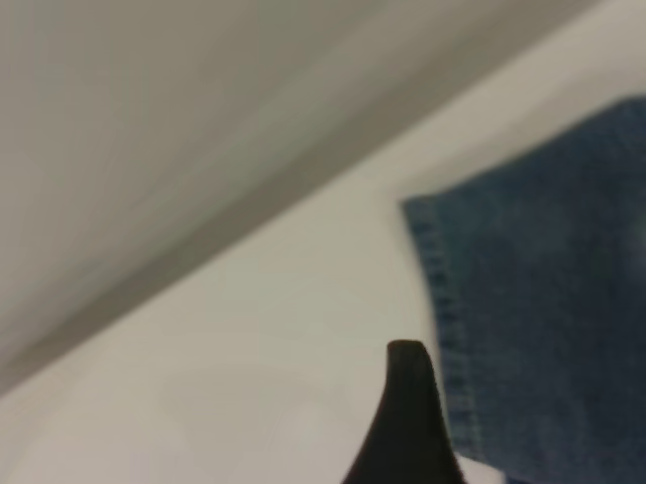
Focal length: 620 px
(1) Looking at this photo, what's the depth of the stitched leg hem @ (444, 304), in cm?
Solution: about 37.5cm
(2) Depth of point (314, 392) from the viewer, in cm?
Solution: about 41.2cm
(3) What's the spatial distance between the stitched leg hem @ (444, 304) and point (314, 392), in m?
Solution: about 0.108m
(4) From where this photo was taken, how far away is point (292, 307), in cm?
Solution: about 41.8cm
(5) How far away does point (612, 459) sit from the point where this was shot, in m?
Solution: about 0.340m
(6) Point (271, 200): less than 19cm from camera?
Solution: no
